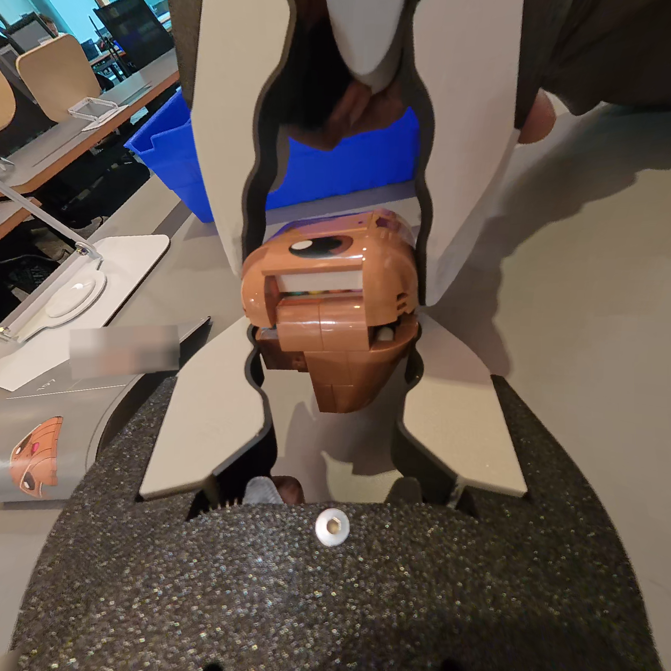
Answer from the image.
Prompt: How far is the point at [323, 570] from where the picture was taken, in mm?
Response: 45 mm

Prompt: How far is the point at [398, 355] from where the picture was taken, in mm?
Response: 101 mm

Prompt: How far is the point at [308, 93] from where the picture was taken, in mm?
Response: 114 mm

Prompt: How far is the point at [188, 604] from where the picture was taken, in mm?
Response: 41 mm

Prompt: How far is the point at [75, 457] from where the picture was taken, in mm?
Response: 155 mm

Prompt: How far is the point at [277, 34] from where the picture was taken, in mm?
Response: 78 mm

